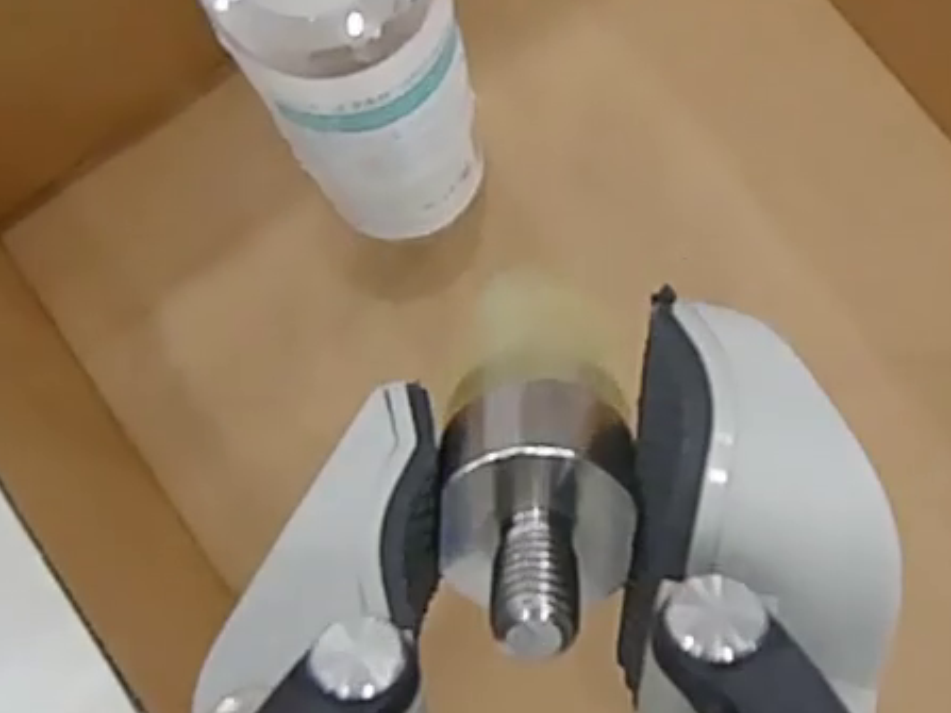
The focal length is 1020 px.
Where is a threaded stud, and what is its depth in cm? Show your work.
Location: (524, 503)
Endpoints: (439, 511), (635, 511)
Apparent size = 635 - 439 = 196 px
Real size ~ 2.2 cm
Depth = focal length * real size / apparent size = 1020 * 2.2 / 196 = 11.4 cm
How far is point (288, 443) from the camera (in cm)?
23.6
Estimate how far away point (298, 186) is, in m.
0.25
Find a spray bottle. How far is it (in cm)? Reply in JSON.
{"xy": [332, 9], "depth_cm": 15.0}
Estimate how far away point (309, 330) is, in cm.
24.1
